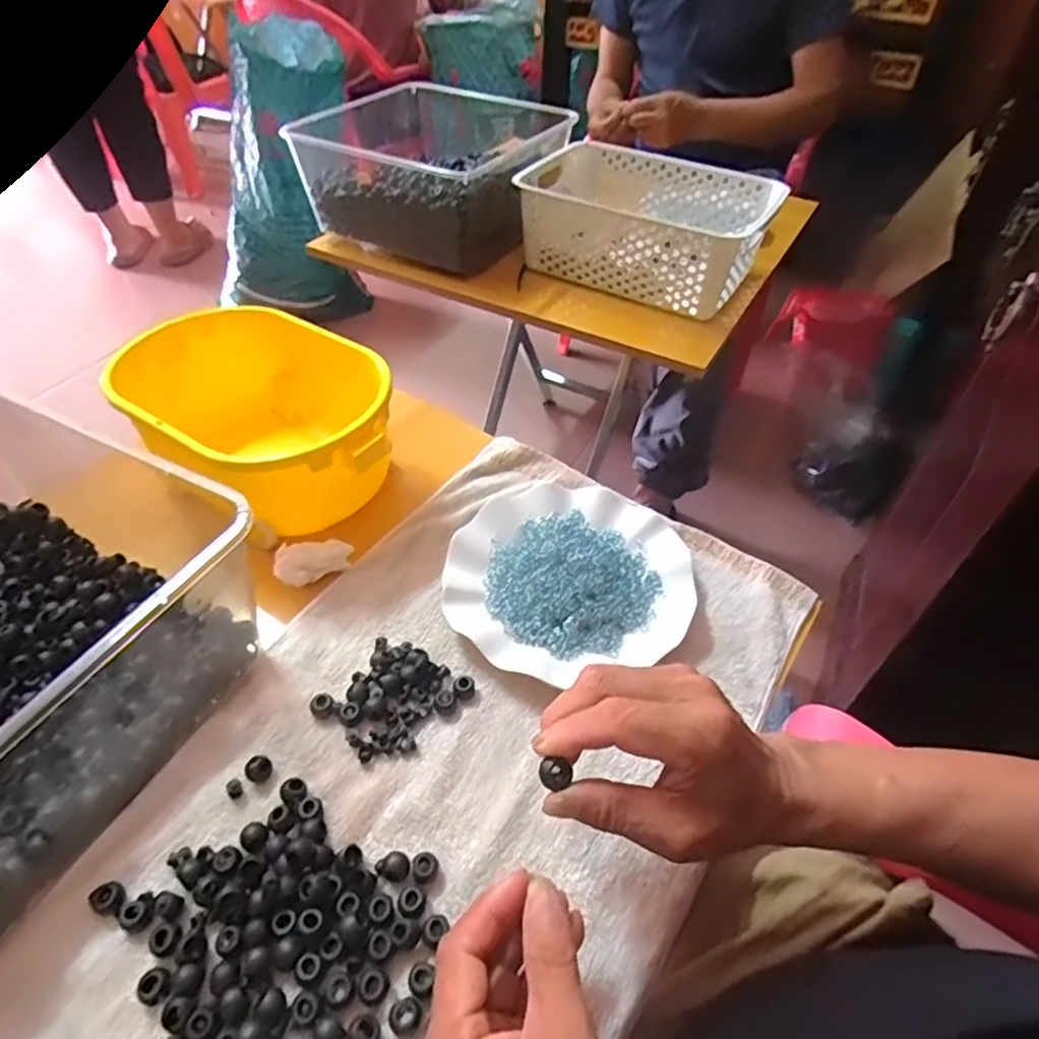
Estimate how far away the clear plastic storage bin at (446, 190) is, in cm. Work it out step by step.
Endpoints: (280, 135), (576, 116)
True size ~ 42.5 cm
Size in pixels = sqrt((576 - 280)**2 + (135 - 116)**2) = 297 px
Focal length ~ 640 px
Depth = focal length * true size / size in pixels = 640 * 42.5 / 297 = 91.6 cm
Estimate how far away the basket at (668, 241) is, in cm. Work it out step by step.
Endpoints: (511, 180), (764, 236)
True size ~ 34.5 cm
Size in pixels = sqrt((764 - 511)**2 + (236 - 180)**2) = 259 px
Depth = focal length * true size / size in pixels = 640 * 34.5 / 259 = 85.3 cm
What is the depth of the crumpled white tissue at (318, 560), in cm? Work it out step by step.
Endpoints: (273, 563), (353, 552)
True size ~ 6.3 cm
Size in pixels = sqrt((353 - 273)**2 + (563 - 552)**2) = 81 px
Depth = focal length * true size / size in pixels = 640 * 6.3 / 81 = 49.8 cm
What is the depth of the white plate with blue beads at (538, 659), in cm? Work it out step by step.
Endpoints: (441, 589), (697, 589)
True size ~ 19.4 cm
Size in pixels = 697 - 441 = 256 px
Depth = focal length * true size / size in pixels = 640 * 19.4 / 256 = 48.5 cm
